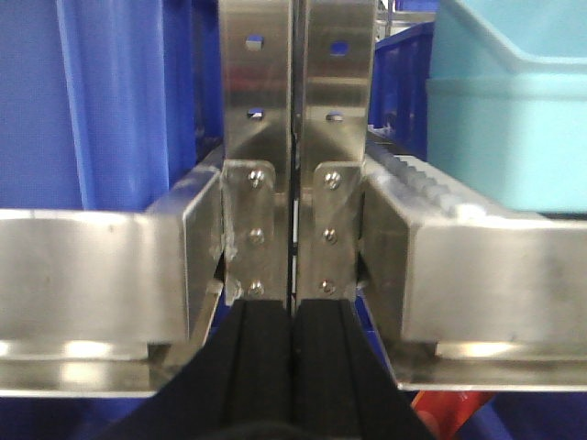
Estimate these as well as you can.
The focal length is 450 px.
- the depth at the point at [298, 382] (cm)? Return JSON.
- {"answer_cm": 8.1}
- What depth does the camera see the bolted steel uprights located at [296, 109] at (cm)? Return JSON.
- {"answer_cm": 31.9}
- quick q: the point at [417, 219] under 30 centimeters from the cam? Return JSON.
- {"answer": true}
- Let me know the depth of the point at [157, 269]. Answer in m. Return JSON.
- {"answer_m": 0.218}
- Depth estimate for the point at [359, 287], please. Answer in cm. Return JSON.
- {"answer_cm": 37.0}
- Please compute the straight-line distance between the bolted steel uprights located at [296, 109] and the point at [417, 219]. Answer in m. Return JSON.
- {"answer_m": 0.133}
